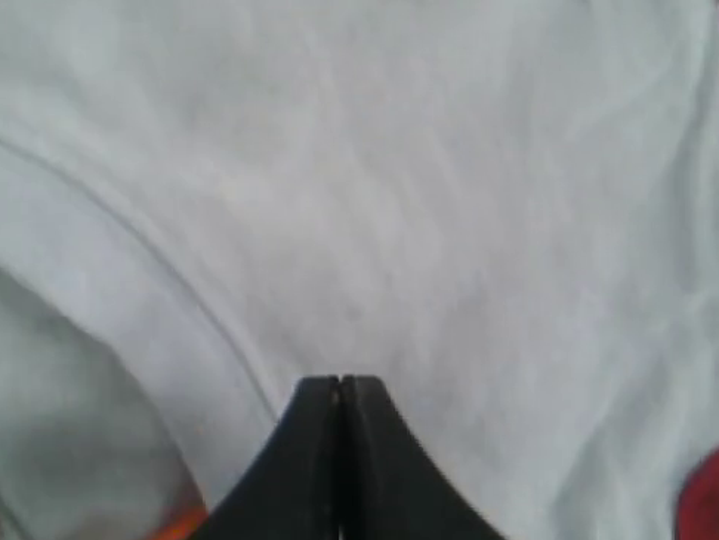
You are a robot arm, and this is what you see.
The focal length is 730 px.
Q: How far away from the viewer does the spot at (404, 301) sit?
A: 15.8 cm
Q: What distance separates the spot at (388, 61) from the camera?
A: 14.6 cm
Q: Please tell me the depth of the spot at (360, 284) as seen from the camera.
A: 15.5 cm
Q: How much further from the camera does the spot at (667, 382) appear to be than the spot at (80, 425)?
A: 2.7 cm
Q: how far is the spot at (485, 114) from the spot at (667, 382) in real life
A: 7.6 cm
